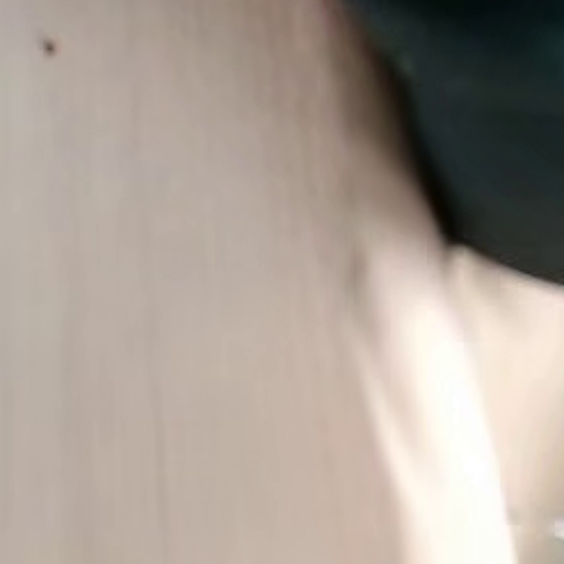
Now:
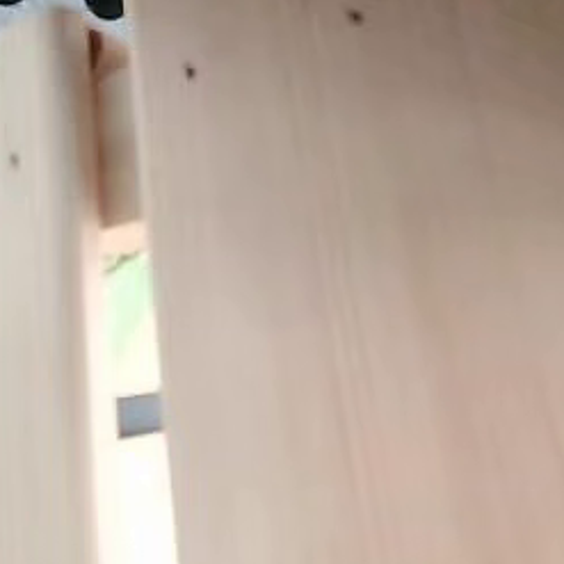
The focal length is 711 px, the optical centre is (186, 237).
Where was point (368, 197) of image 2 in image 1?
[35, 261]
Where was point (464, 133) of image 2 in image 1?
[127, 191]
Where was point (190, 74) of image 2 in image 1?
out of view
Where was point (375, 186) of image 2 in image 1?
[42, 248]
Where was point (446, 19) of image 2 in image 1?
[125, 58]
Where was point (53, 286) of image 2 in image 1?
out of view
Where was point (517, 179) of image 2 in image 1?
[168, 249]
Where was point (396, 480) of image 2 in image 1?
out of view
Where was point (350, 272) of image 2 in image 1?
[8, 350]
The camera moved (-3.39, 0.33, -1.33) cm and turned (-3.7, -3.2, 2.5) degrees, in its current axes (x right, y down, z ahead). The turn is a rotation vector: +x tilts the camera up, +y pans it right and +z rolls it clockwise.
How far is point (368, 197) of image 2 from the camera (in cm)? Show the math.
Match in image 1: (35, 261)
Lens distortion: small
With the camera's turn undone = (35, 261) rotated by (3.7, 3.2, -2.5) degrees = (76, 221)
Parallax in x = 76 - 368 = -292 px
Pixels from centre = 76 - 186 = -110 px
Depth = (focal length * move right - pixels from centre * move ahead) / parallax = (711 * (-3.39) - (-110) * (-1.33)) / (-292) = (-2410.29 - 146.3) / (-292) = -2556.59 / (-292) = 8.8 cm
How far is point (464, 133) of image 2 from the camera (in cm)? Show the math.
Match in image 1: (127, 191)
Lens distortion: small
With the camera's turn undone = (127, 191) rotated by (3.7, 3.2, -2.5) degrees = (164, 147)
Parallax in x = 164 - 464 = -300 px
Pixels from centre = 164 - 186 = -22 px
Depth = (focal length * move right - pixels from centre * move ahead) / parallax = (711 * (-3.39) - (-22) * (-1.33)) / (-300) = (-2410.29 - 29.26) / (-300) = -2439.55 / (-300) = 8.1 cm
